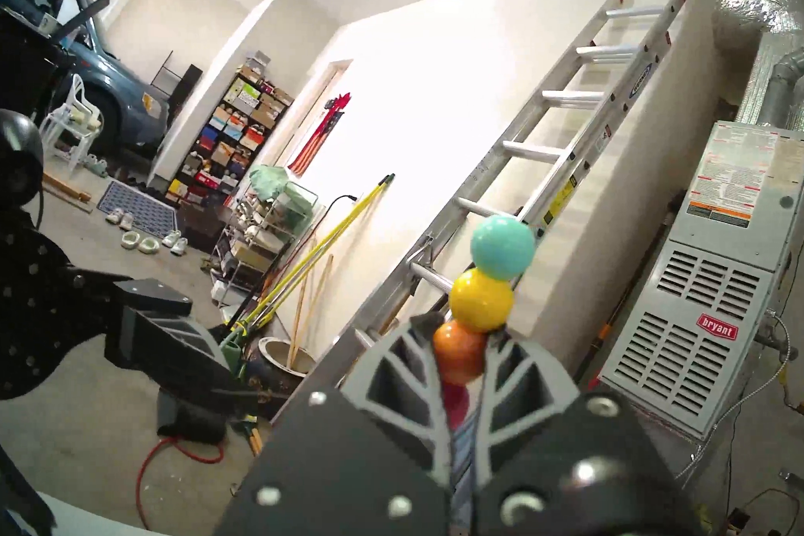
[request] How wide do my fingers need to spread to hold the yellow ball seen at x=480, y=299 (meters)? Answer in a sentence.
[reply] To grasp the yellow ball seen at x=480, y=299, the gripper must open about 0.017 m.
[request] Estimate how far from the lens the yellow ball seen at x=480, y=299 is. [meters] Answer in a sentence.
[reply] From the lens, the yellow ball seen at x=480, y=299 is about 0.096 m away.
